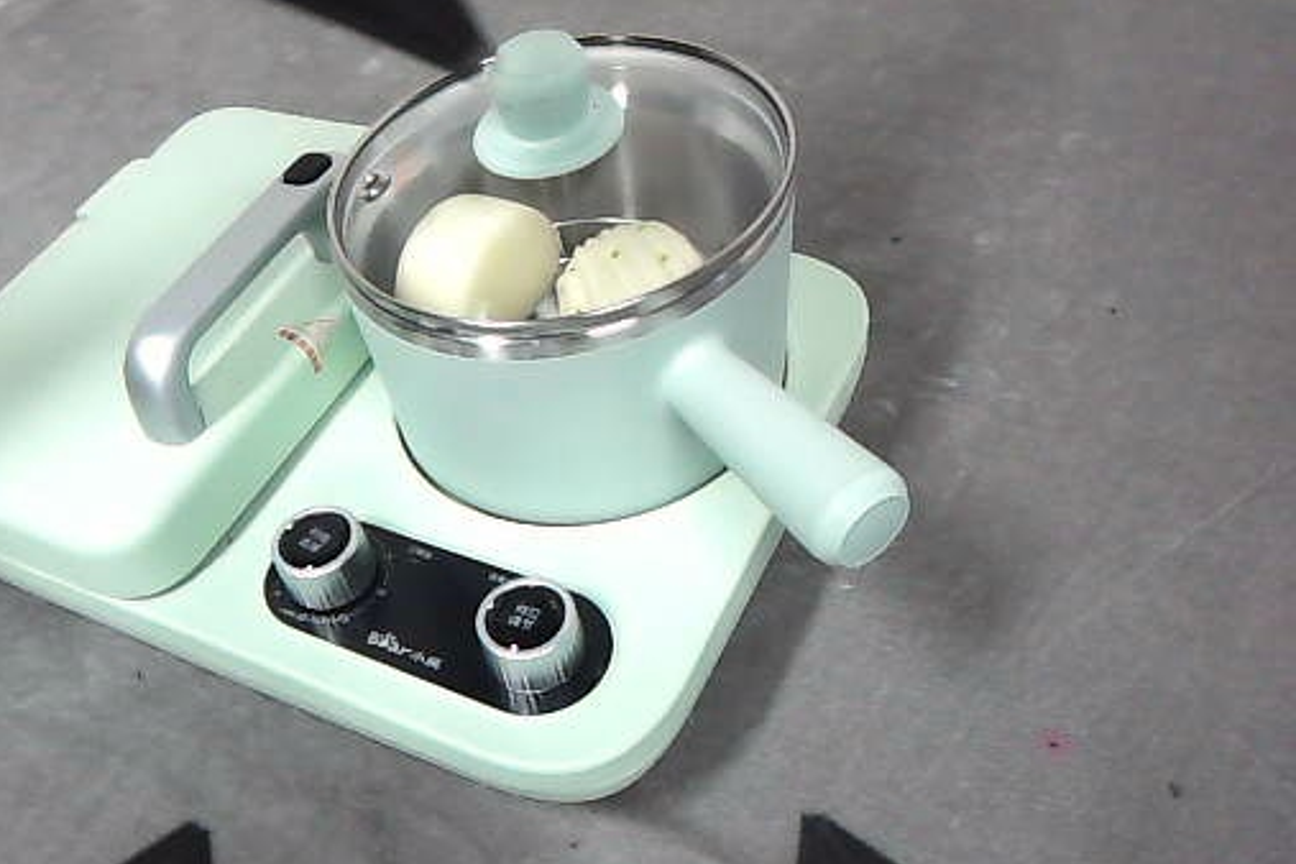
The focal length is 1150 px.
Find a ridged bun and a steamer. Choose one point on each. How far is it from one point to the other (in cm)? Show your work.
Ridged bun: at (632, 264), depth ≈ 38.8 cm
Steamer: at (555, 420), depth ≈ 36.9 cm
Difference across the image ≈ 6.1 cm
Depth difference = 38.8 - 36.9 = 1.9 cm
Straight-line distance = sqrt(difference across the image^2 + depth difference^2) = sqrt(6.1^2 + 1.9^2) = 6.4 cm
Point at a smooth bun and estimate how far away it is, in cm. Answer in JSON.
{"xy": [474, 256], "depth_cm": 40.5}
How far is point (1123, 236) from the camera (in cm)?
52.4
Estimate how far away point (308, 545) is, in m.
0.402
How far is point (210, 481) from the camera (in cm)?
42.4
